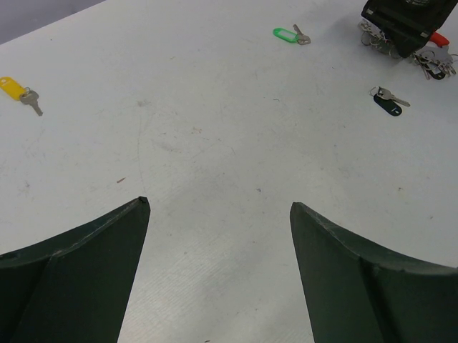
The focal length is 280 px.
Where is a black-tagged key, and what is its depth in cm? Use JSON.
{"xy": [390, 106], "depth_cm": 42.9}
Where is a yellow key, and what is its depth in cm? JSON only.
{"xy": [11, 92], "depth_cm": 42.8}
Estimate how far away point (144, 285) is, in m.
0.323
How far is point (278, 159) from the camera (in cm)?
39.1
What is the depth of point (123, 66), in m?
0.463
